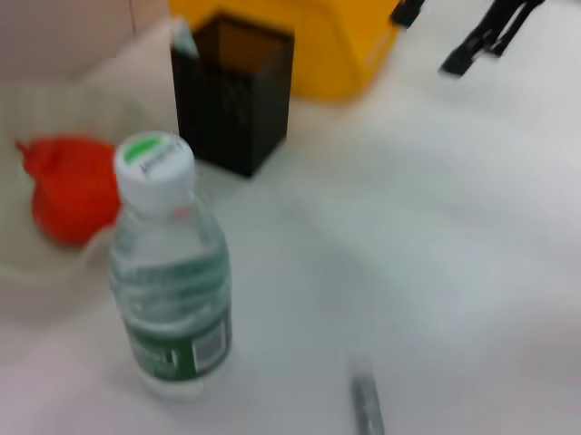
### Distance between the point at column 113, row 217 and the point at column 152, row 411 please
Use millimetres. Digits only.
139

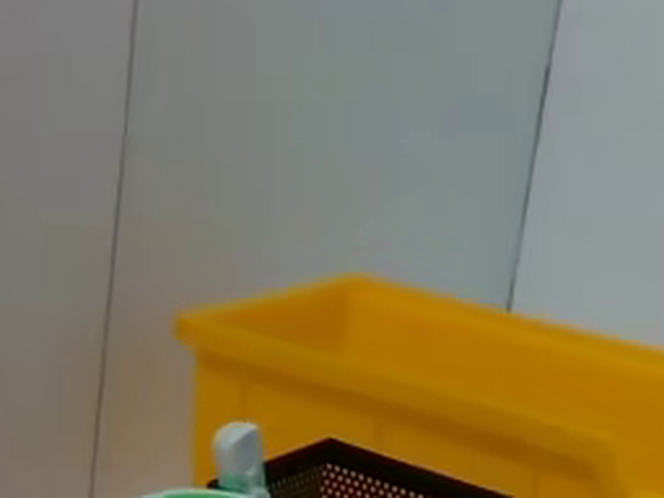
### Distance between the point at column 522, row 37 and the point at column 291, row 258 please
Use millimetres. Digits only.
249

